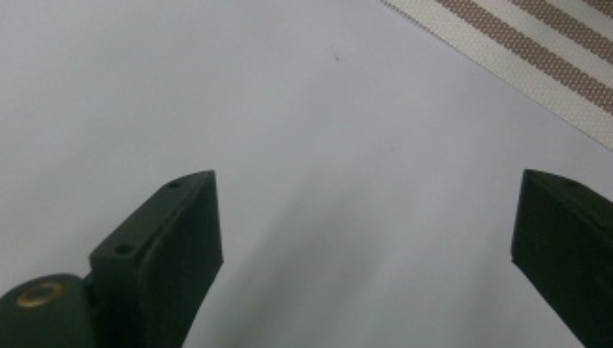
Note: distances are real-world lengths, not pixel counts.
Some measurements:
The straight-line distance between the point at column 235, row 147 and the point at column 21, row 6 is 10.5 cm.
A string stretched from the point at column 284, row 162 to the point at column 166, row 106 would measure 4.9 cm.
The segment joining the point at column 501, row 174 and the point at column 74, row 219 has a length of 15.2 cm.
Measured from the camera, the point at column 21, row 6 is 16.4 cm away.
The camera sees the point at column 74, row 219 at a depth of 14.0 cm.
